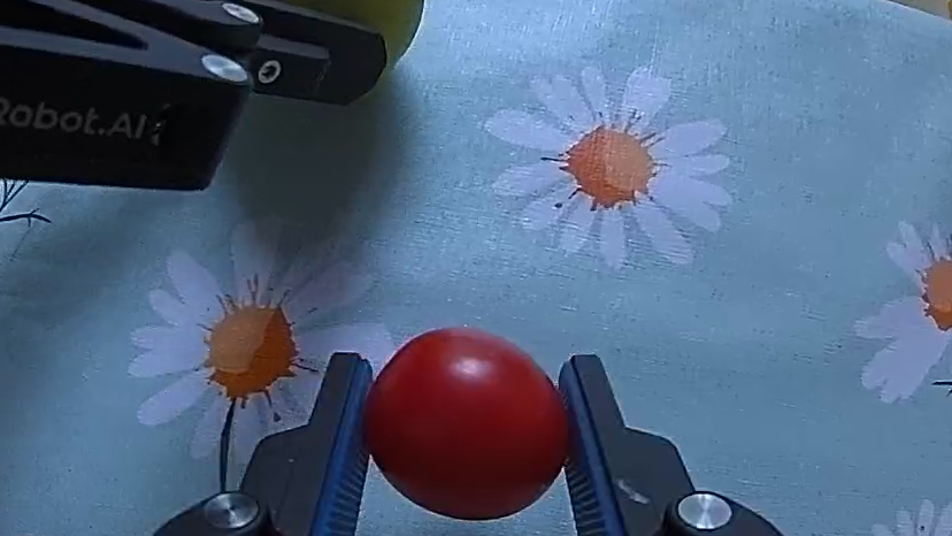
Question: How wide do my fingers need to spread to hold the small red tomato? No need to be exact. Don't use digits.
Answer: thirty-three millimetres

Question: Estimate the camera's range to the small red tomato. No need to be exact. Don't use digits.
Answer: one hundred five millimetres

